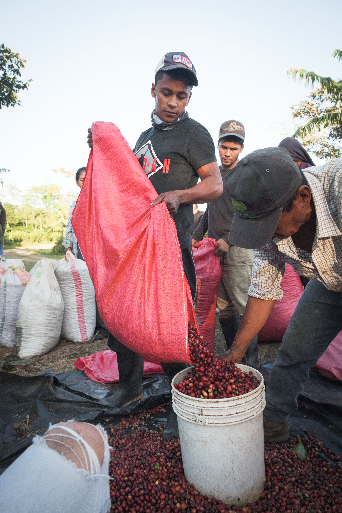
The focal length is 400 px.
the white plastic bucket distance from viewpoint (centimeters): 119
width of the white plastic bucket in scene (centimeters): 25
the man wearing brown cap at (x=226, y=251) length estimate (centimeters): 144
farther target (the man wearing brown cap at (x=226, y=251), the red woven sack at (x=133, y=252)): man wearing brown cap
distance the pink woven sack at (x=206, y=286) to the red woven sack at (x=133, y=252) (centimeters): 103
